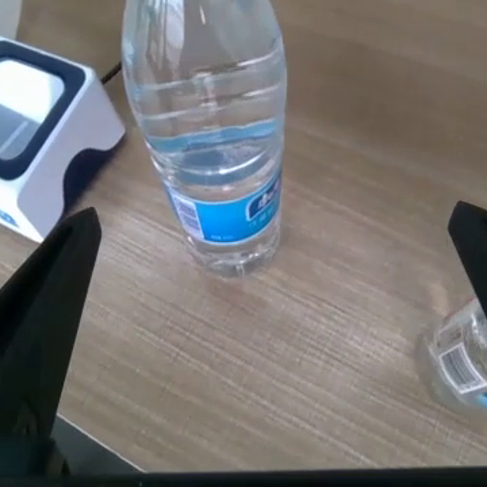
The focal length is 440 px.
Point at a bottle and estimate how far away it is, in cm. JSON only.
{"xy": [204, 69], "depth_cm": 14.7}
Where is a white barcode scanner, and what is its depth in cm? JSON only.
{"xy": [18, 141], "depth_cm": 28.7}
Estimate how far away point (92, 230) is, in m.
0.12
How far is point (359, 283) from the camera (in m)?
0.29
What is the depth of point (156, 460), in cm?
26.5
